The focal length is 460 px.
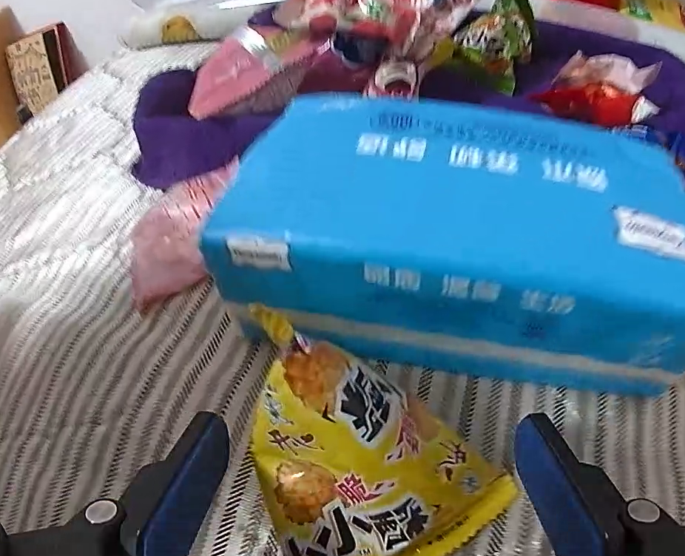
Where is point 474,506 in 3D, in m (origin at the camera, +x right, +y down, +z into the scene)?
(0.036, 0.063, 0.110)

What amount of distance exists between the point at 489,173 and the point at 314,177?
51 mm

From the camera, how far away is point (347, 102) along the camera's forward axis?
0.158 m

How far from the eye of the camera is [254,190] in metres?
0.130

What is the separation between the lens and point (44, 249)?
0.715ft

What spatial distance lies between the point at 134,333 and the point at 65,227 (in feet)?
0.352

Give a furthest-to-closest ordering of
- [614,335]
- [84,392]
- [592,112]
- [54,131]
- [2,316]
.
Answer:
1. [54,131]
2. [592,112]
3. [2,316]
4. [84,392]
5. [614,335]

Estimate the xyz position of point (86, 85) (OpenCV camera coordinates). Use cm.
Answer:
(-26.2, -19.8, 38.1)

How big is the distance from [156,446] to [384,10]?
0.216 meters

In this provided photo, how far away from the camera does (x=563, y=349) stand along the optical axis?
4.67 inches

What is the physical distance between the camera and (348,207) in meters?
0.121

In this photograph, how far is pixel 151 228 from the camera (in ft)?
0.621

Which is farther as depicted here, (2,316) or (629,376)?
(2,316)

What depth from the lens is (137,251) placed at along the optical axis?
0.629 ft

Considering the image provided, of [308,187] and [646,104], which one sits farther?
[646,104]

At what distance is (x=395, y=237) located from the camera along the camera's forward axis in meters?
0.113

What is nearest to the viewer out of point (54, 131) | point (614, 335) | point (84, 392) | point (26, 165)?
point (614, 335)

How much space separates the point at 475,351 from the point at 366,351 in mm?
37

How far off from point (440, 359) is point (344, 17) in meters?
0.167

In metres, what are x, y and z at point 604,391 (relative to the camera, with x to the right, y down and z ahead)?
(0.089, 0.038, 0.133)

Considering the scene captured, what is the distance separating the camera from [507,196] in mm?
117

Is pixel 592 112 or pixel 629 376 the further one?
pixel 592 112

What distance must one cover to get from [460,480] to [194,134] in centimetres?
18.8
